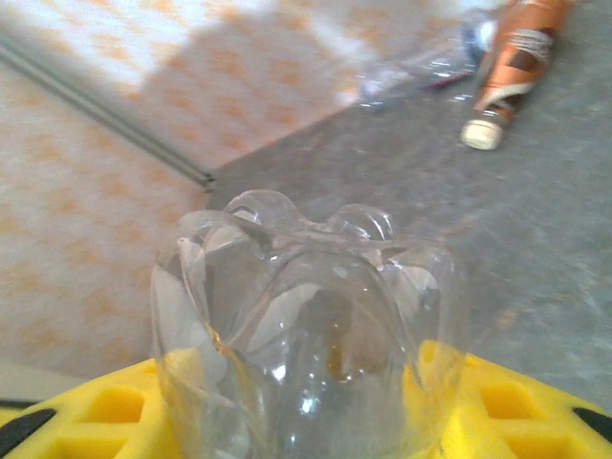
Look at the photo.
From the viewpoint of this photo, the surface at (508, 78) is 0.361 m away.
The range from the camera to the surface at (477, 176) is 0.382 m.
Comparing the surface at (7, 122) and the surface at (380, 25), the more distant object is the surface at (7, 122).
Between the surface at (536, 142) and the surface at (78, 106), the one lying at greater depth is the surface at (78, 106).
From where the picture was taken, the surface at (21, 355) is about 0.566 m away.
